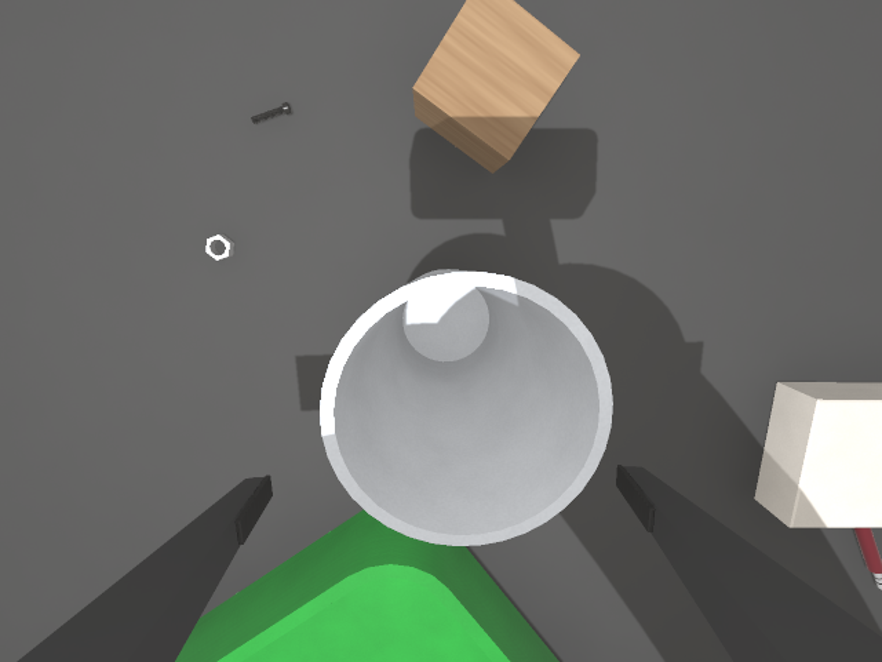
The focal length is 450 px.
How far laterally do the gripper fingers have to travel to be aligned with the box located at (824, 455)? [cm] From here, 17.4 cm to the right.
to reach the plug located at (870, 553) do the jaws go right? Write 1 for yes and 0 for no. 1
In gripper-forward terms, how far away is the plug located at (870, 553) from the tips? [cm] Roughly 9.8 cm ahead of the tips.
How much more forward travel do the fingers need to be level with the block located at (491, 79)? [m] Roughly 0.061 m.
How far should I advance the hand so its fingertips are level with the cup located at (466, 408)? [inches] 1.9 in along the approach axis.
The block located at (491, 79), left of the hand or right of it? Right, I think.
